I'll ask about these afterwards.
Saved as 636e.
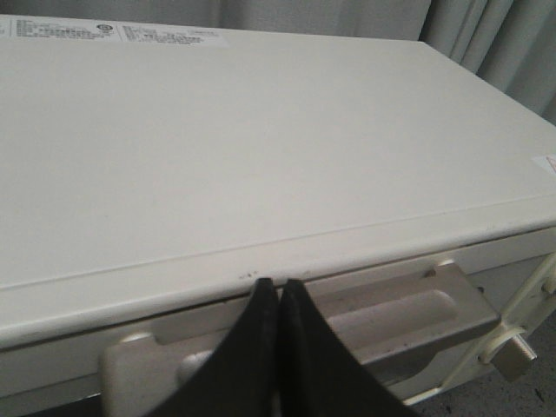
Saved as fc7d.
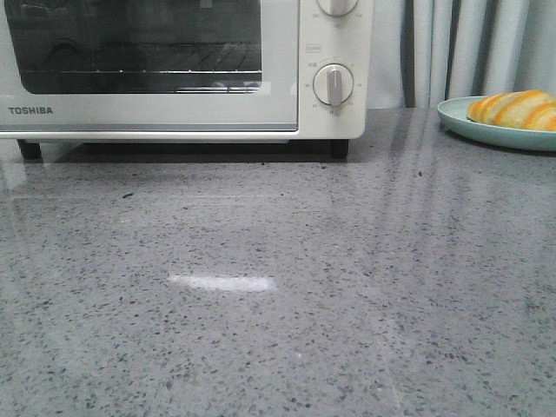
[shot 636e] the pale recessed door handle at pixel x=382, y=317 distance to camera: 5 inches
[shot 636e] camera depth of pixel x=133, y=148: 7 inches
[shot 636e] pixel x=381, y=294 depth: 6 inches
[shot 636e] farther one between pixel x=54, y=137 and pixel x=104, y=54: Pixel x=104, y=54
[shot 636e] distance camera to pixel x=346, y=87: 11 inches
